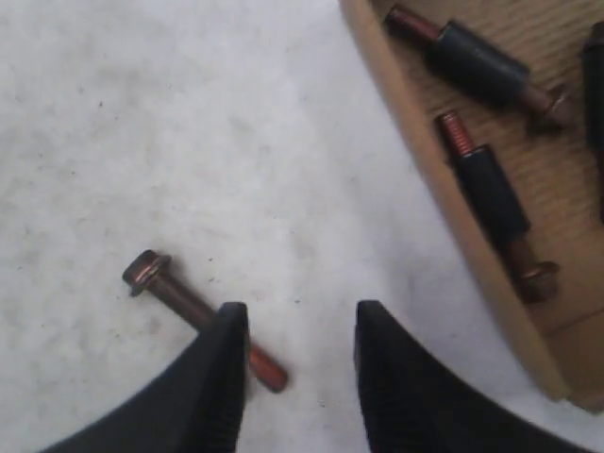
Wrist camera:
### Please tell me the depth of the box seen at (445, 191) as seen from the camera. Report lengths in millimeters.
Somewhere near 145 millimeters.

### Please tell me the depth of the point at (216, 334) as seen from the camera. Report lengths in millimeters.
Somewhere near 95 millimeters.

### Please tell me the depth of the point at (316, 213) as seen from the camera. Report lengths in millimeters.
Somewhere near 184 millimeters.

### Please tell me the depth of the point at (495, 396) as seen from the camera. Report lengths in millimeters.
Somewhere near 182 millimeters.

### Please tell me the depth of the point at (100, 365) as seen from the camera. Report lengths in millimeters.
Somewhere near 190 millimeters.

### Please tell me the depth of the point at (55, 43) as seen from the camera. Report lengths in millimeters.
Somewhere near 188 millimeters.

